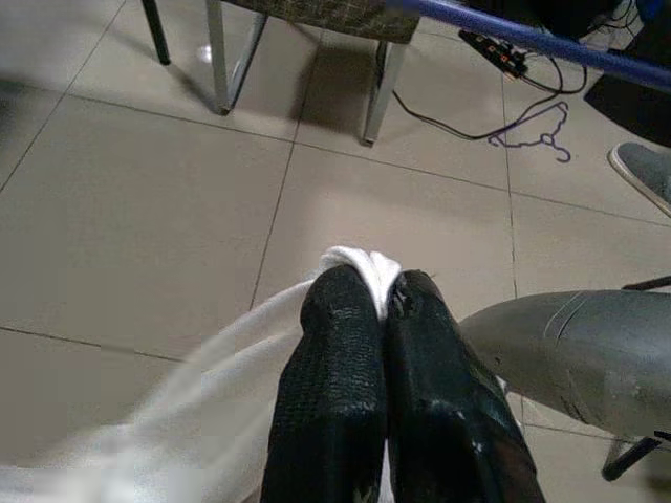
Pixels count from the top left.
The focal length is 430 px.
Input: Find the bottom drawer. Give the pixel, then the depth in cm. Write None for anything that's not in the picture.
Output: None
